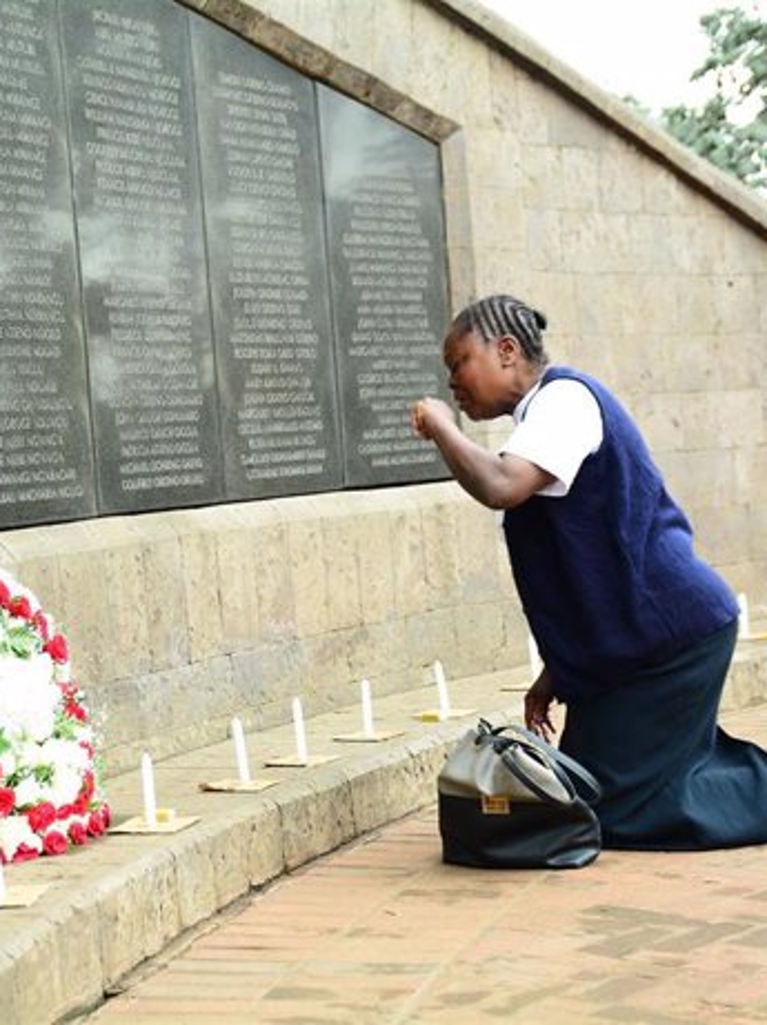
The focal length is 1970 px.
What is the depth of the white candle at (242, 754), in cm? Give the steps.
Endpoints: (232, 716), (248, 791)
Real size ≈ 24.5 cm
Size in pixels = √((248 - 232)² + (791 - 716)²) = 77 px
Distance from the camera = focal length × real size / size in pixels = 1970 × 24.5 / 77 = 626.8 cm
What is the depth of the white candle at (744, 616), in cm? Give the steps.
Endpoints: (742, 592), (745, 639)
Real size ≈ 24.9 cm
Size in pixels = √((745 - 742)² + (639 - 592)²) = 47 px
Distance from the camera = focal length × real size / size in pixels = 1970 × 24.9 / 47 = 1043.7 cm
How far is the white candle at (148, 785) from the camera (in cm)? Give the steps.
Endpoints: (146, 752), (150, 826)
Real size ≈ 21.0 cm
Size in pixels = √((150 - 146)² + (826 - 752)²) = 74 px
Distance from the camera = focal length × real size / size in pixels = 1970 × 21.0 / 74 = 559.1 cm
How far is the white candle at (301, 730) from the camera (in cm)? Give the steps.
Endpoints: (295, 697), (304, 765)
Real size ≈ 23.7 cm
Size in pixels = √((304 - 295)² + (765 - 697)²) = 69 px
Distance from the camera = focal length × real size / size in pixels = 1970 × 23.7 / 69 = 676.7 cm
